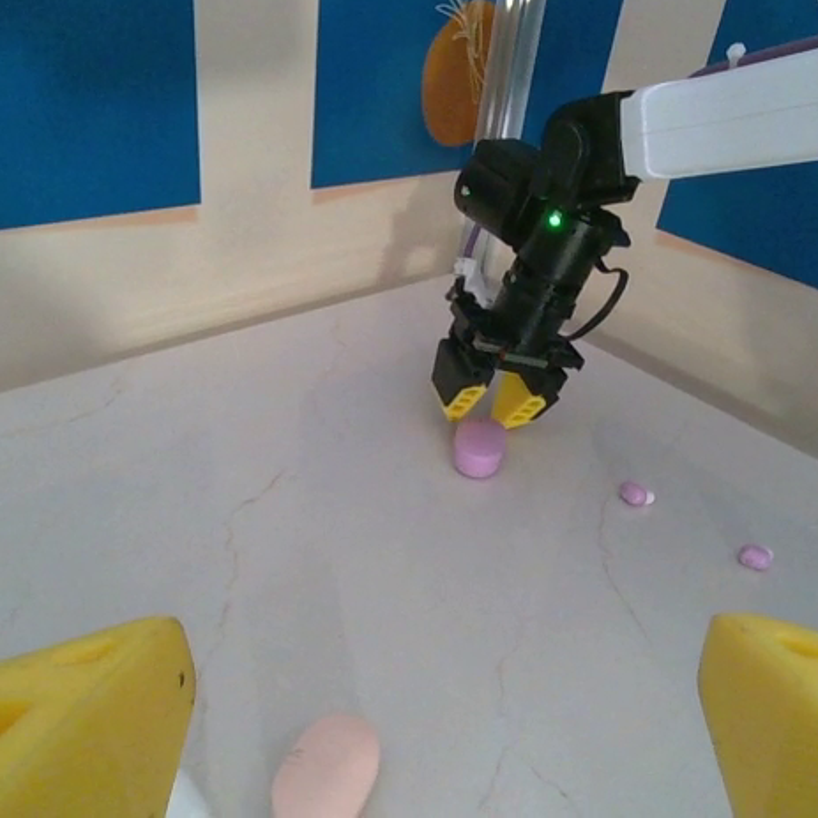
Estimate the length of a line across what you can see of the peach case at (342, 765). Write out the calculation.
True span ~ 4.7 cm
Opposite edges: (281, 765), (378, 765)
Apparent span = 378 - 281 = 97 px
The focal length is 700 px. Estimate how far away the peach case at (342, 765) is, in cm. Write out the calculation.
Distance = focal length * true span / apparent span = 700 * 4.7 / 97 = 33.9 cm
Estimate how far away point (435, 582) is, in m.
0.46
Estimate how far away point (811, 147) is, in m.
0.36
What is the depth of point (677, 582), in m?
0.49
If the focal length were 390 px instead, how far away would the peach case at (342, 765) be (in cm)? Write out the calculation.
Distance = focal length * true span / apparent span = 390 * 4.7 / 97 = 18.9 cm
